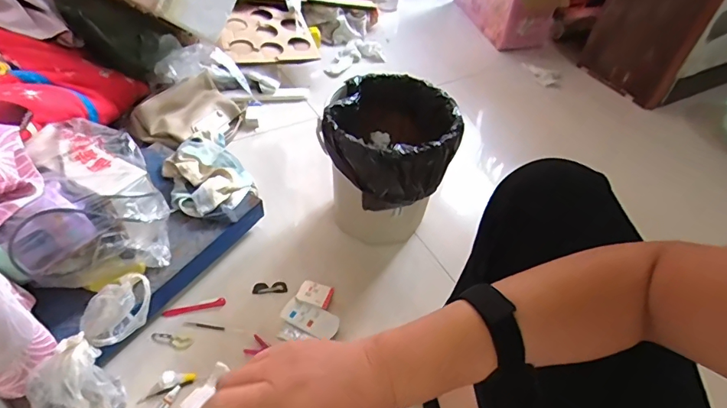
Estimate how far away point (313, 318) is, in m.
0.79
